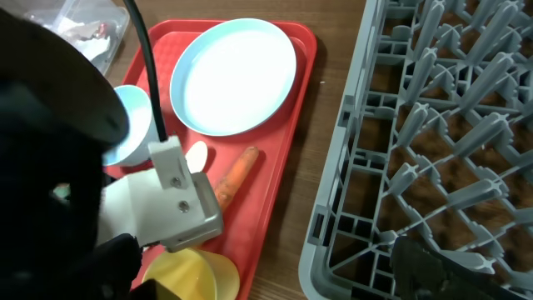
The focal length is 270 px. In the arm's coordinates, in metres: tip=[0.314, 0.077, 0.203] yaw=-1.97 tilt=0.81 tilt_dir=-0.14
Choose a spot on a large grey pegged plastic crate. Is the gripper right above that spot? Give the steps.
Large grey pegged plastic crate: at (489, 69)
Where the gripper would land: (303, 247)
Error right in the image: about 0.158 m
Error up in the image: about 0.140 m
Image right, in the arm's axes = (cos(yaw), sin(yaw)) = (cos(-1.97), sin(-1.97)) = (-0.389, -0.921)
Image up, in the arm's axes = (-sin(yaw), cos(yaw)) = (0.921, -0.389)
Move = error right * image right + error up * image up = 0.158 * (-0.389, -0.921) + 0.140 * (0.921, -0.389) = (0.067, -0.200) m
Goal = tip + move = (0.314, 0.077) + (0.067, -0.200) = (0.381, -0.123) m
Distance to move = sqrt(0.067^2 + (-0.200)^2) = 0.211 m
Lined up (within 0.02 m)? 0.211 >= 0.02, so no
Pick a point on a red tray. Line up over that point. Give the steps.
Red tray: at (246, 215)
Where the gripper would land: (303, 247)
Error right in the image: about -0.077 m
Error up in the image: about 0.035 m
Image right, in the arm's axes = (cos(yaw), sin(yaw)) = (cos(-1.97), sin(-1.97)) = (-0.389, -0.921)
Image up, in the arm's axes = (-sin(yaw), cos(yaw)) = (0.921, -0.389)
Move = error right * image right + error up * image up = -0.077 * (-0.389, -0.921) + 0.035 * (0.921, -0.389) = (0.062, 0.057) m
Goal = tip + move = (0.314, 0.077) + (0.062, 0.057) = (0.376, 0.134) m
Distance to move = sqrt(0.062^2 + 0.057^2) = 0.084 m
Lined up before the move (within 0.02 m)? 0.084 >= 0.02, so no
